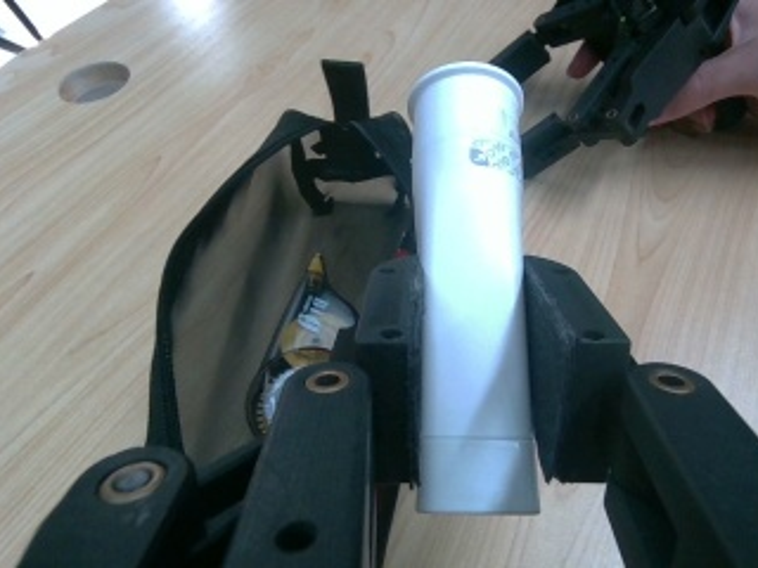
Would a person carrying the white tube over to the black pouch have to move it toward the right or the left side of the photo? left
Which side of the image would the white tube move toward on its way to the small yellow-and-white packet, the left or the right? left
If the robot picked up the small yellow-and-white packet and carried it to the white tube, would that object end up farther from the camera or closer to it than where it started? closer
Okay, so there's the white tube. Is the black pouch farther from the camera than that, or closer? farther
